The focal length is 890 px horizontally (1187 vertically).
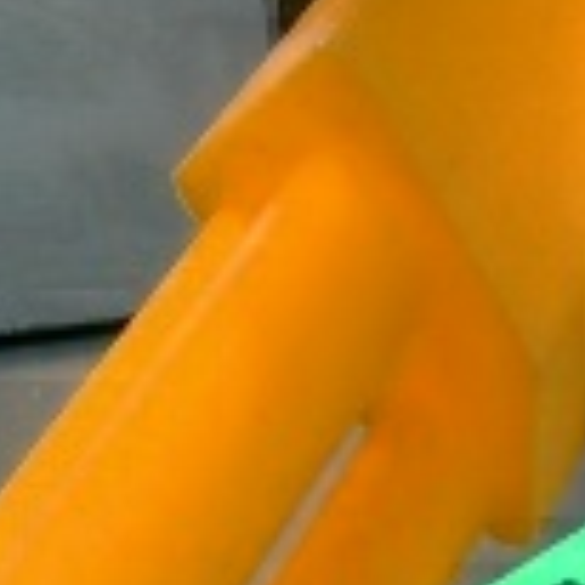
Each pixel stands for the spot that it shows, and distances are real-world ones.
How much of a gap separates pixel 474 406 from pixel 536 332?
11 mm

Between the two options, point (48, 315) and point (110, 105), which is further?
point (110, 105)

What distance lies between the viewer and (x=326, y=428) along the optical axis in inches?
4.06

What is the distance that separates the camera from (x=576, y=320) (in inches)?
4.40

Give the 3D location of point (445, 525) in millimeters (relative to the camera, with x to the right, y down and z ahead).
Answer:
(20, 23, 114)

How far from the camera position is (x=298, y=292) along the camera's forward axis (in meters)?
0.101

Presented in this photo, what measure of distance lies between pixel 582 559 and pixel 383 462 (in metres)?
0.254

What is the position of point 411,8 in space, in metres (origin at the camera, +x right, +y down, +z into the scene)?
(0.014, -0.025, 0.105)

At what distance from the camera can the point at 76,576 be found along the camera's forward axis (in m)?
0.091

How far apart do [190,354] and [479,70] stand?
0.138 feet

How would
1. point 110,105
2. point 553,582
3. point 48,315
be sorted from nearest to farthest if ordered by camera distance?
point 553,582 → point 48,315 → point 110,105

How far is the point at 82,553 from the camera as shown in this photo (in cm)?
9.2

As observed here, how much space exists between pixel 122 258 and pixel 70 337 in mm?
39

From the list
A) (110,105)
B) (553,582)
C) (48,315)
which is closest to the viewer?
(553,582)

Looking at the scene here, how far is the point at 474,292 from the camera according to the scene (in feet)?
0.344

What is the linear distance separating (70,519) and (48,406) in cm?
30.3

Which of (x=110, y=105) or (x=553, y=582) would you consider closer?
(x=553, y=582)

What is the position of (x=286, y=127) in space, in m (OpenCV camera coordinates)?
(0.000, -0.015, 0.110)

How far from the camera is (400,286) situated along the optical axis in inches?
4.17

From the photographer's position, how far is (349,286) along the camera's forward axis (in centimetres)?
10.3

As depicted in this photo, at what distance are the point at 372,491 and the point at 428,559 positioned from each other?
1.0cm

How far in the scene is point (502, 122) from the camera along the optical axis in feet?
0.349
